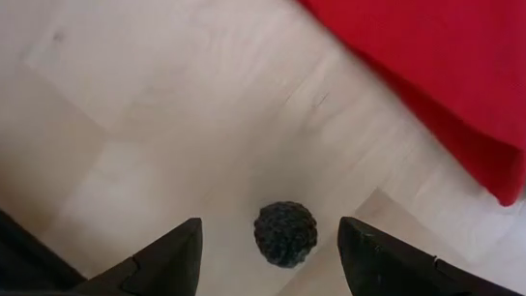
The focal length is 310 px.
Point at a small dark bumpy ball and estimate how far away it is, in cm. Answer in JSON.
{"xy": [286, 233], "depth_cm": 10.7}
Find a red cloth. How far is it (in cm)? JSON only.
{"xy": [433, 76], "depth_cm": 10.3}
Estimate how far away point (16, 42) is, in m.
0.122
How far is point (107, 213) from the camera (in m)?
0.130
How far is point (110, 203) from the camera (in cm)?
12.9
